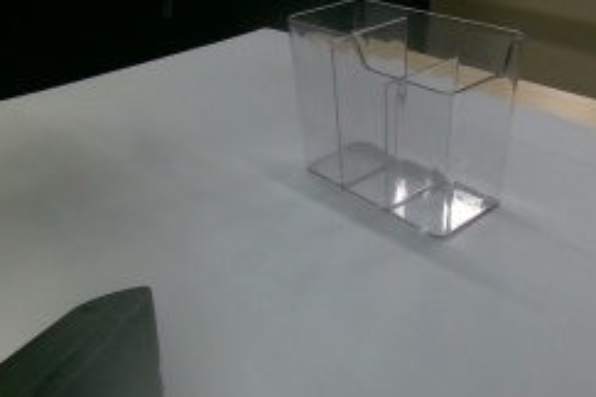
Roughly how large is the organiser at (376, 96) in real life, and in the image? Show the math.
True size ~ 13.0 cm
Opposite edges: (300, 103), (509, 133)
Apparent size = sqrt((509 - 300)**2 + (133 - 103)**2) = 211 px
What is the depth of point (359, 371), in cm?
23.2
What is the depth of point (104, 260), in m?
0.30
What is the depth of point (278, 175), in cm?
37.0
